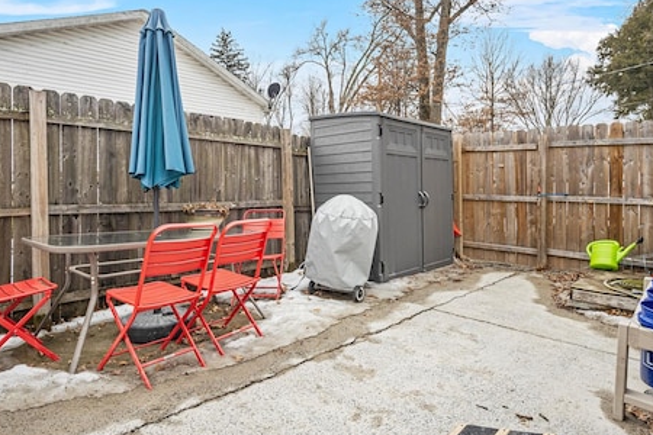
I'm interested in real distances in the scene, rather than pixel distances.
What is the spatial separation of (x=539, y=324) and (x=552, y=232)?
2.72 metres

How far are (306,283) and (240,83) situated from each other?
7954 mm

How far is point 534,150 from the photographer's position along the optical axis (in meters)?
6.41

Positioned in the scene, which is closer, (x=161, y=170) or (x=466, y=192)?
(x=161, y=170)

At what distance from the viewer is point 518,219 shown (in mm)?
6647

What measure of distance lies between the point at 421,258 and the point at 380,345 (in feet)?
9.05

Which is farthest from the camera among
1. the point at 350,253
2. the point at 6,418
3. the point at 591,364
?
the point at 350,253

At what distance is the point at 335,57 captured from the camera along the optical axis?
18555 millimetres

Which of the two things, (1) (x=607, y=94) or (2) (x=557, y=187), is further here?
(1) (x=607, y=94)

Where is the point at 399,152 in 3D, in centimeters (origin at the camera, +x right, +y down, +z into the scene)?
(92, -82, 553)

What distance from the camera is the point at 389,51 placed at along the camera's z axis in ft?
43.0

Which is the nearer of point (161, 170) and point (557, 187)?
point (161, 170)

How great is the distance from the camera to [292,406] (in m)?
2.56

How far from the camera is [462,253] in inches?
284

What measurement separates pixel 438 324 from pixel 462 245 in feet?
11.1

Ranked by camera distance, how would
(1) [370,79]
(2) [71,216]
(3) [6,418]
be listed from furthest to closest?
(1) [370,79] > (2) [71,216] > (3) [6,418]

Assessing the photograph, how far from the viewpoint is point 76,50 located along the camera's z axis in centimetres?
902

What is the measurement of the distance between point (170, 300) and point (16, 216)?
179 cm

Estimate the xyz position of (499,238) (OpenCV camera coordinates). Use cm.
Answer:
(266, 31, 687)

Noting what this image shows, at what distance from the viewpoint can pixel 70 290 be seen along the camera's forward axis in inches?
156

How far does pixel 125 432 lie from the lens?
7.37 ft

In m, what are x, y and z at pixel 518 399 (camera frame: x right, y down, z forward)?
(1.12, 1.06, 2.69)

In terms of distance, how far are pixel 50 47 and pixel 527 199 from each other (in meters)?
9.34
